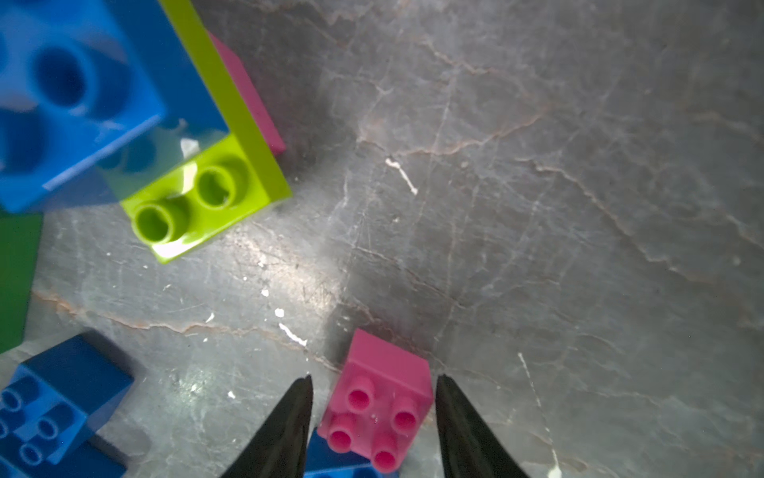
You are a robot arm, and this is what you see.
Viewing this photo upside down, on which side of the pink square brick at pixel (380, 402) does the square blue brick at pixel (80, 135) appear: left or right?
right
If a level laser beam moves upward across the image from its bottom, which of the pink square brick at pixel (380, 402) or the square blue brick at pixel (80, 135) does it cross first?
the pink square brick
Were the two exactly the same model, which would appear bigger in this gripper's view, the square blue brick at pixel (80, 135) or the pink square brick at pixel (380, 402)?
the square blue brick
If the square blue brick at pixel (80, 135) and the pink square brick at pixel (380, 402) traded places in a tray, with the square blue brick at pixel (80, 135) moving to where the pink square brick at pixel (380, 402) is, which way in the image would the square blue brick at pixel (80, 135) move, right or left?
right
